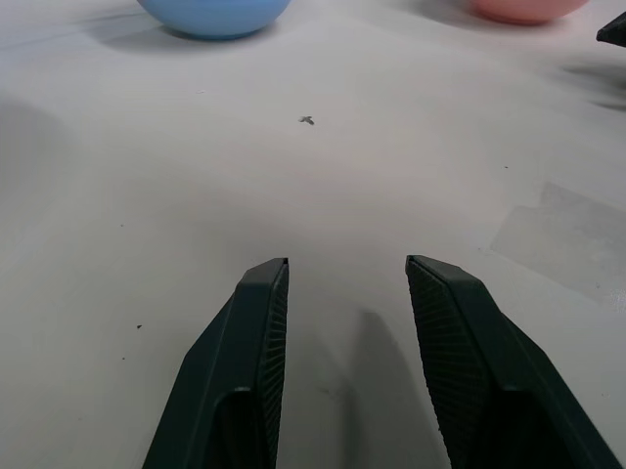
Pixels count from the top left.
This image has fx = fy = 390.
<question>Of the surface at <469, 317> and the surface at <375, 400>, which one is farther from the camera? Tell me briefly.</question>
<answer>The surface at <375, 400> is farther.</answer>
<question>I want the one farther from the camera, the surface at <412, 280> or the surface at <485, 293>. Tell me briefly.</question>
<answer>That's the surface at <412, 280>.</answer>
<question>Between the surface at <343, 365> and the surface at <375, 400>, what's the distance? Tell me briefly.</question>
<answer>Estimated: 0.012 meters.</answer>
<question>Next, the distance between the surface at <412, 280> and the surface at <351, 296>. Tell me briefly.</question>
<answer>roughly 0.019 meters</answer>
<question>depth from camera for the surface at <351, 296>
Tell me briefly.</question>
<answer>Roughly 0.116 meters.</answer>
